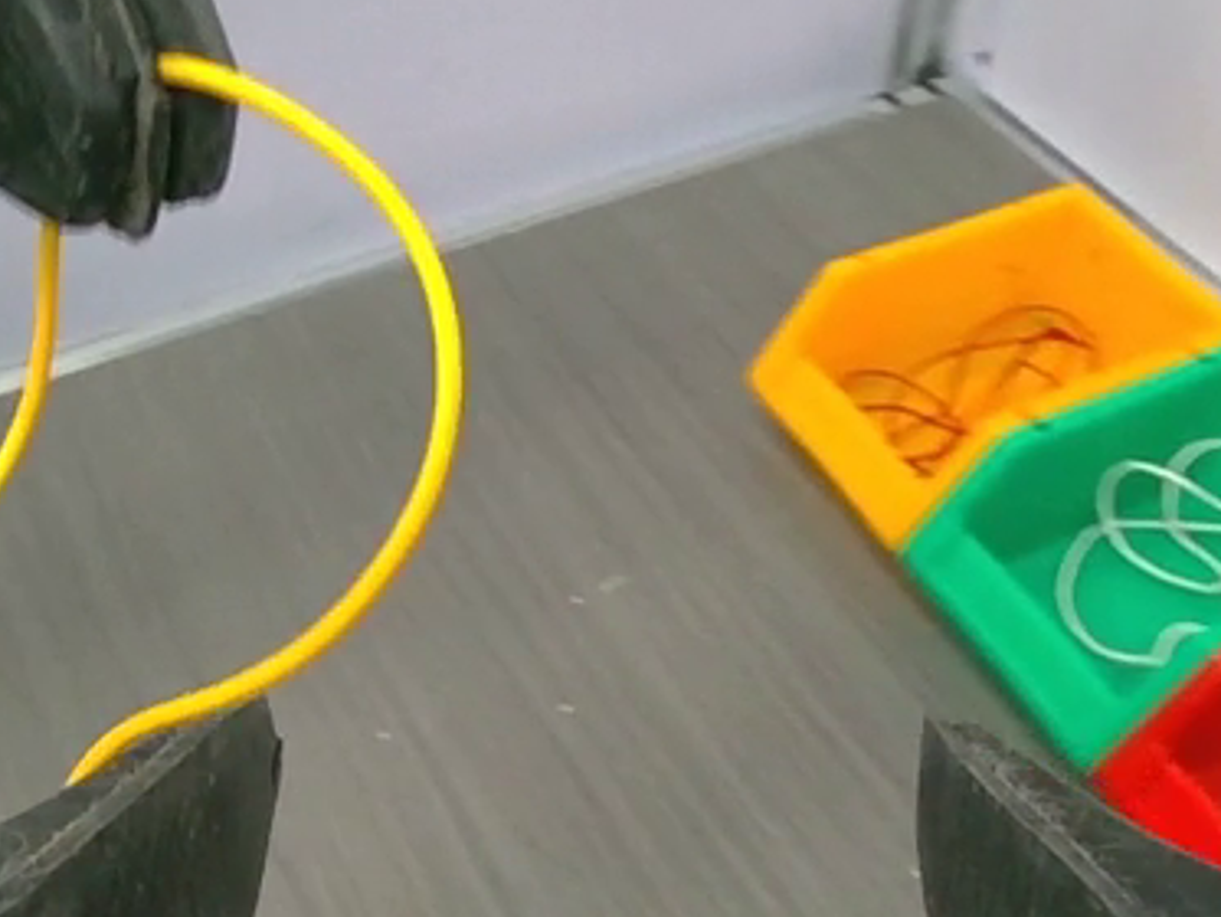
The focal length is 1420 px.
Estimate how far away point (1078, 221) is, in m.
0.658
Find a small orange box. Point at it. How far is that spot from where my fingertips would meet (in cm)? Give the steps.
Where the fingertips would meet: at (587, 742), depth ≈ 14.9 cm
Small orange box: at (1000, 316), depth ≈ 69.2 cm
Ahead = object depth - fingertip depth = 69.2 - 14.9 = 54.3 cm
Right of the fingertips ≈ 19.1 cm
Down from the fingertips ≈ -14.7 cm
Distance = sqrt(ahead^2 + right^2 + down^2) = sqrt(54.3^2 + 19.1^2 + (-14.7)^2) = 59.4 cm
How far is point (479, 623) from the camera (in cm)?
59.6
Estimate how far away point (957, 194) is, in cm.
79.6
